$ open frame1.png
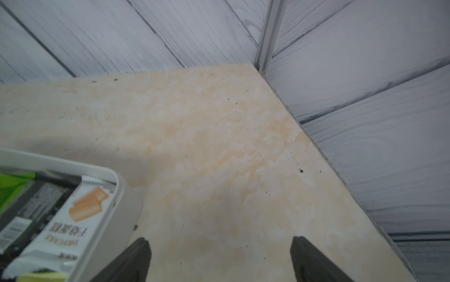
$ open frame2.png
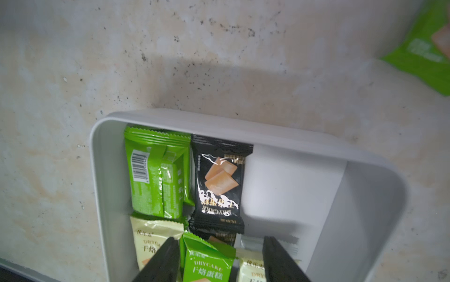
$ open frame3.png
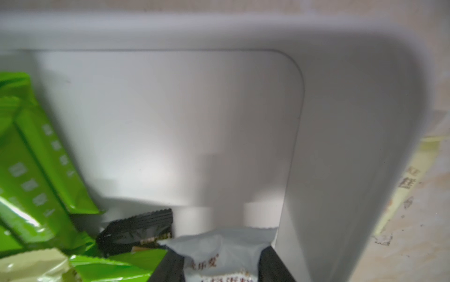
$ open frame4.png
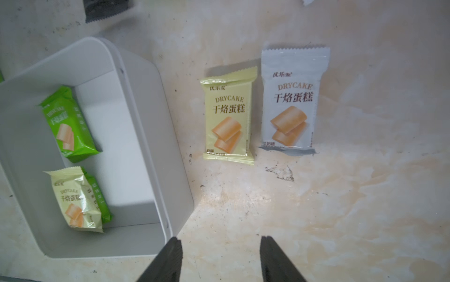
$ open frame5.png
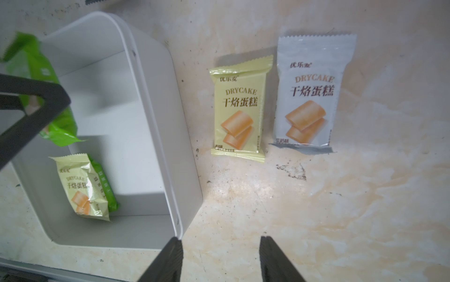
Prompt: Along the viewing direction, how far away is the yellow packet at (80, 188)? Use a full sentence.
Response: The yellow packet at (80, 188) has a depth from the camera of 0.187 meters.

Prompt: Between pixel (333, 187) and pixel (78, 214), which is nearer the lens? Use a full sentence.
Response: In the comparison between pixel (78, 214) and pixel (333, 187), the closer to the camera is pixel (333, 187).

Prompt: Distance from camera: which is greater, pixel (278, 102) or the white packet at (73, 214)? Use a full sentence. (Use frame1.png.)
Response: For pixel (278, 102) versus the white packet at (73, 214), the deeper object is pixel (278, 102).

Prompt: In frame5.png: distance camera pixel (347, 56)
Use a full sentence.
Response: Judging by eye, pixel (347, 56) is 0.117 meters from the camera.

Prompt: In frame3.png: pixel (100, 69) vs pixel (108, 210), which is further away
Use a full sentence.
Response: Of pixel (100, 69) and pixel (108, 210), the more distant from the viewpoint is pixel (108, 210).

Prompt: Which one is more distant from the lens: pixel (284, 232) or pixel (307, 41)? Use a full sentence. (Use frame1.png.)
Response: Given pixel (284, 232) and pixel (307, 41), the farther one from the lens is pixel (307, 41).

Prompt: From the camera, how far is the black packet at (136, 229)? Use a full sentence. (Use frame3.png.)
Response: The distance from the camera to the black packet at (136, 229) is 0.107 meters.

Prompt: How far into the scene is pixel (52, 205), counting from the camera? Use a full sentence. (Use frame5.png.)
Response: Pixel (52, 205) sits 0.190 meters from the camera.

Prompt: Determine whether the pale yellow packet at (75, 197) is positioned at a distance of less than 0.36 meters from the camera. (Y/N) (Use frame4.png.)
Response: Y

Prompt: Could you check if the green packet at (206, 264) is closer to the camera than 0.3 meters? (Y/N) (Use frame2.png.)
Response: Y

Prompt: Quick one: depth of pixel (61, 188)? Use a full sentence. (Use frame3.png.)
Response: Along the camera's viewing axis, pixel (61, 188) is 0.085 meters out.

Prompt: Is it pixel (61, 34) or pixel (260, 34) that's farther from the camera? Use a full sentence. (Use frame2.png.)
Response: Of the two, pixel (61, 34) and pixel (260, 34), the farther is pixel (61, 34).

